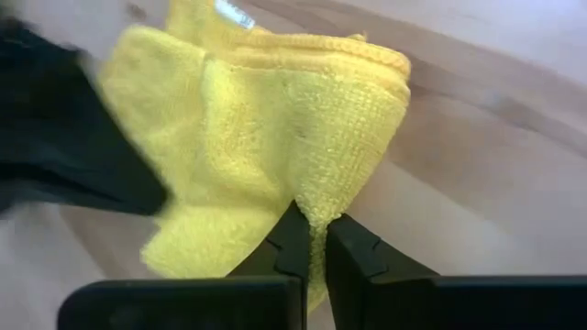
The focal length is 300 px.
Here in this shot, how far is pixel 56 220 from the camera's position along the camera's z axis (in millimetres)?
178

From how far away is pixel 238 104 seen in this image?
0.384ft

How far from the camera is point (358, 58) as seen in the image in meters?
0.088

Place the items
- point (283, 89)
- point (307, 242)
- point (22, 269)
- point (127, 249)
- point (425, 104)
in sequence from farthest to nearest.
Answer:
1. point (22, 269)
2. point (127, 249)
3. point (425, 104)
4. point (283, 89)
5. point (307, 242)

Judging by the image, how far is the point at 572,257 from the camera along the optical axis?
0.095m

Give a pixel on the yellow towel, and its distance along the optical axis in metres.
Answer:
(319, 203), 0.089 metres

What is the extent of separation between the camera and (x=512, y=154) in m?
0.106

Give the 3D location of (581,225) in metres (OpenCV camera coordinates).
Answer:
(0.094, 0.020, 0.096)

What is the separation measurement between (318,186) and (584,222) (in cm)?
8.8

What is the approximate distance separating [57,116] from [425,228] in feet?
0.508

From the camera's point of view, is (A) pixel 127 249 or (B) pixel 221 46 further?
(A) pixel 127 249

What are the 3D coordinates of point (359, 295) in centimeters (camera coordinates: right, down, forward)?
(1.4, 2.7, 6.1)

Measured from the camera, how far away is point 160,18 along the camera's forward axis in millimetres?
183

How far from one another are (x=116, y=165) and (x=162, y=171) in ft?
0.063

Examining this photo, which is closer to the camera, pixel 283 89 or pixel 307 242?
pixel 307 242

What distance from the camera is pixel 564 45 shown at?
10.8cm

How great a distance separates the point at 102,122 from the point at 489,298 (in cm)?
15.4

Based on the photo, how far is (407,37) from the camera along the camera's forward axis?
128mm
